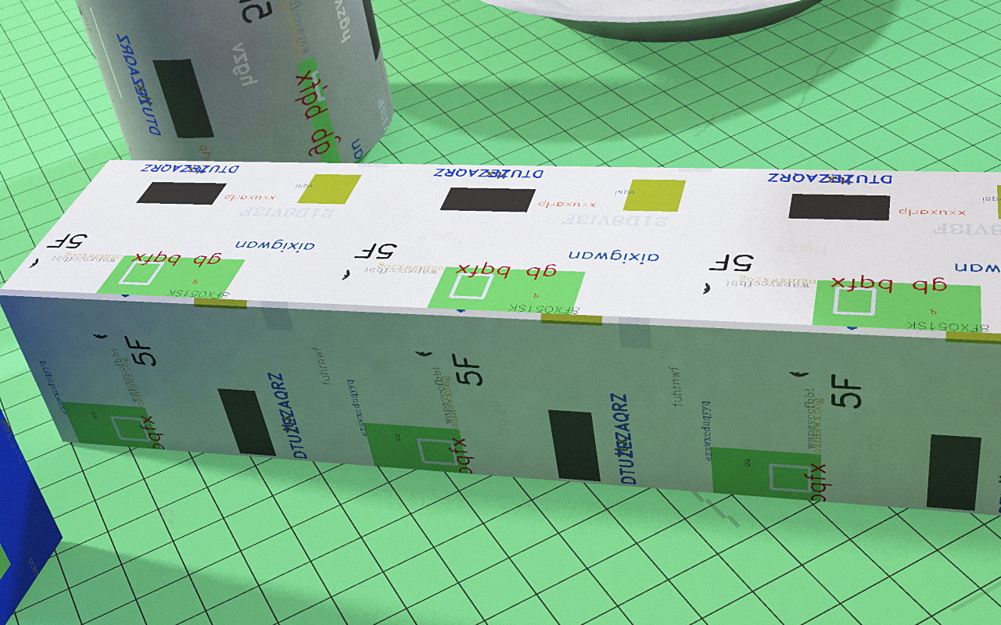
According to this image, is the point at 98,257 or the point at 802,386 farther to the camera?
the point at 98,257

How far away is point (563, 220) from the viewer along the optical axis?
24.6cm

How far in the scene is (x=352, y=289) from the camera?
239mm

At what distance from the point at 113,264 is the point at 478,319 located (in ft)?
0.240

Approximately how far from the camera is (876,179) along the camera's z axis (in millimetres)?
243

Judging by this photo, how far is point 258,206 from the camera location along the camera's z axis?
26.5 cm

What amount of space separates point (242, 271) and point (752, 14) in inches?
6.41

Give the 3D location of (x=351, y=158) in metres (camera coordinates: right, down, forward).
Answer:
(-0.036, -0.037, 0.336)

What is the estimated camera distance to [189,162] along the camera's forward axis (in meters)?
0.282

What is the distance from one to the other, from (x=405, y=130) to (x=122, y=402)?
12.2 cm

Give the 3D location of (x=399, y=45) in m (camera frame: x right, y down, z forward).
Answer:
(-0.029, -0.076, 0.397)

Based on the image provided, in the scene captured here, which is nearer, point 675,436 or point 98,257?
point 675,436

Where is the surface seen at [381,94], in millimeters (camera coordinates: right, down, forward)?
(-29, -54, 343)

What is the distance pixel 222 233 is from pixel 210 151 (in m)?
0.069

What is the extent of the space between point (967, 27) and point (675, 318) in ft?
0.599

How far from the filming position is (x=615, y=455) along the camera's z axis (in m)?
0.241

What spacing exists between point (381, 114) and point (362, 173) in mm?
77

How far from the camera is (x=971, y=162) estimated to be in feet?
1.019

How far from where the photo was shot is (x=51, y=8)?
1.493ft

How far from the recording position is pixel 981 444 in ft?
0.721

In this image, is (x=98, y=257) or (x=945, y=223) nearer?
(x=945, y=223)
